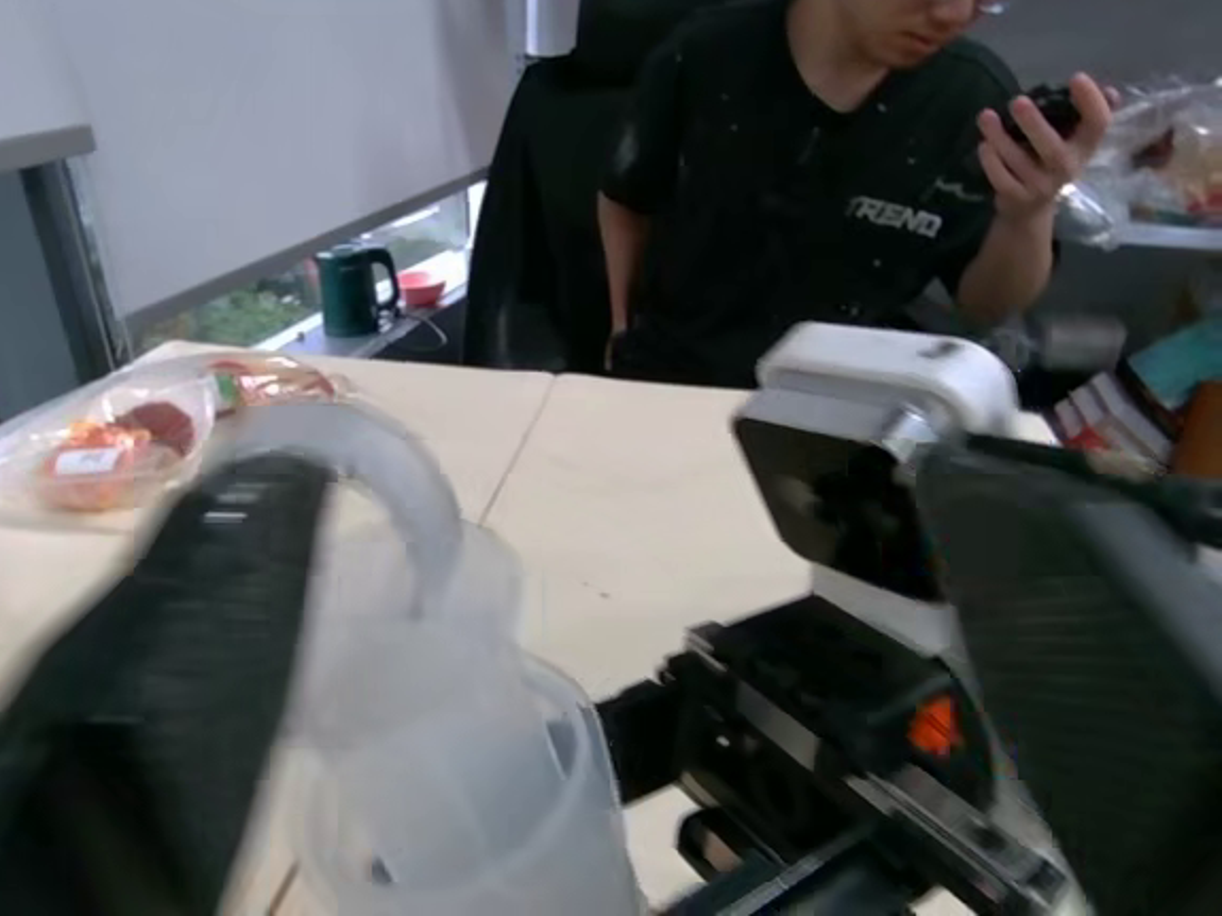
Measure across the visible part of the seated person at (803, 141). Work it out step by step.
Physical span ≈ 47.7 cm
Opposite edges: (609, 156), (1107, 118)
Apparent span = √((1107 − 609)² + (156 − 118)²) = 499 px
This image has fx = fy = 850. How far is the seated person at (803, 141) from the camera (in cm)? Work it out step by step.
Depth = focal length × physical span ÷ apparent span = 850 × 47.7 ÷ 499 = 81.3 cm
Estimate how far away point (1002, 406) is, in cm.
14.5
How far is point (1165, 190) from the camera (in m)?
1.33
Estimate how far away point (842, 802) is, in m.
0.15
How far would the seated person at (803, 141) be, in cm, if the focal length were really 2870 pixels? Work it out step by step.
Depth = focal length × physical span ÷ apparent span = 2870 × 47.7 ÷ 499 = 274.3 cm
